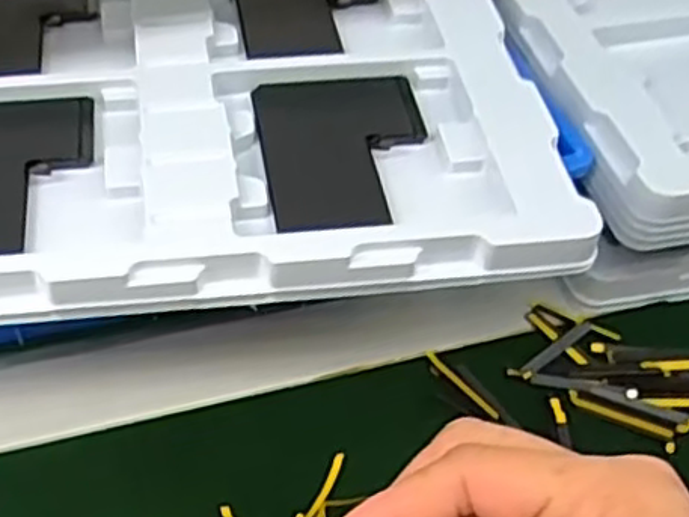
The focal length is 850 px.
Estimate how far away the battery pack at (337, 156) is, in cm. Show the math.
Edges: (257, 134), (427, 134)
Physical size ≈ 6.6 cm
Apparent size = 427 - 257 = 170 px
Depth = focal length · physical size / apparent size = 850 · 6.6 / 170 = 33.0 cm
